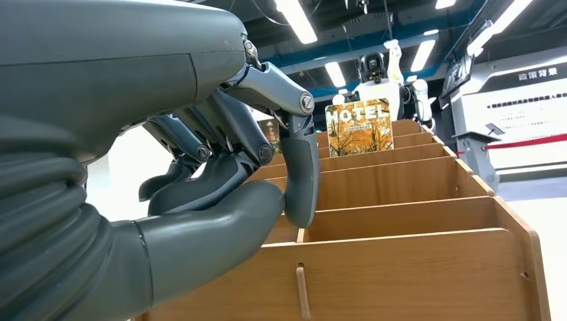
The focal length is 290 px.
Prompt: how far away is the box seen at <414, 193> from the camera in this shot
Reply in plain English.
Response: It's 183 millimeters away.

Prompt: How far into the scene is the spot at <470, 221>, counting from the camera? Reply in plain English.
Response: That's 136 millimeters.

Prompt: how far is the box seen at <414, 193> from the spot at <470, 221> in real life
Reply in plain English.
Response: Best guess: 48 millimeters.

